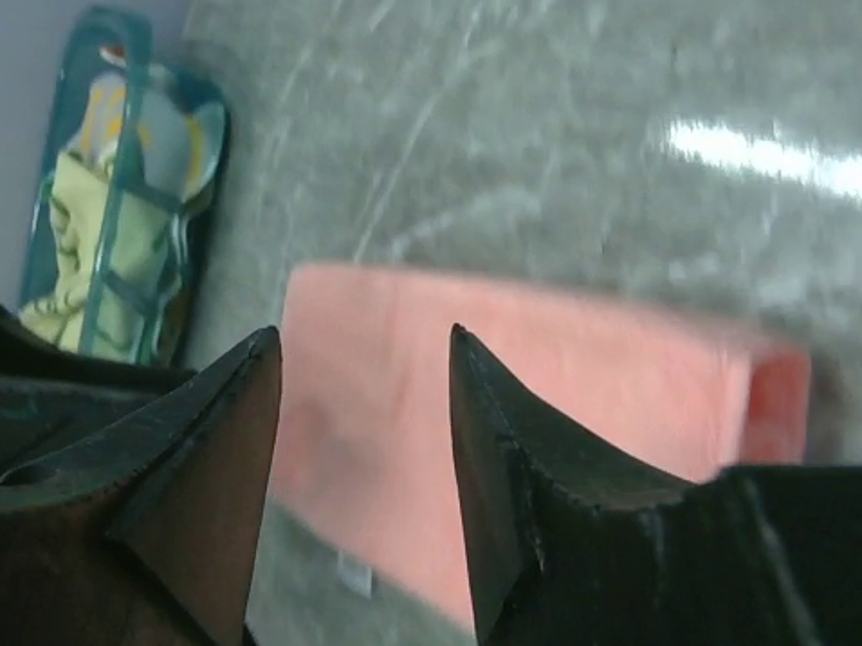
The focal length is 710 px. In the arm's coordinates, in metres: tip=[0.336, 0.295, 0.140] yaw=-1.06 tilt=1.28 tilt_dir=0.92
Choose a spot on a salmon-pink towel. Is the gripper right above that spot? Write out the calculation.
Salmon-pink towel: at (695, 394)
Spot straight below the gripper: (651, 365)
Offset right in the picture ≈ 0.013 m
Offset up in the picture ≈ -0.009 m
Picture right, in the arm's axes = (cos(yaw), sin(yaw)) = (cos(-1.06), sin(-1.06)) = (0.489, -0.872)
Picture up, in the arm's axes = (-sin(yaw), cos(yaw)) = (0.872, 0.489)
Move = offset right × picture right + offset up × picture up = 0.013 × (0.489, -0.872) + (-0.009) × (0.872, 0.489) = (-0.001, -0.016) m
Goal = tip + move = (0.336, 0.295) + (-0.001, -0.016) = (0.335, 0.279) m
Distance to move = √((-0.001)² + (-0.016)²) = 0.016 m
Lined up (within 0.02 m)? 0.016 < 0.02, so yes
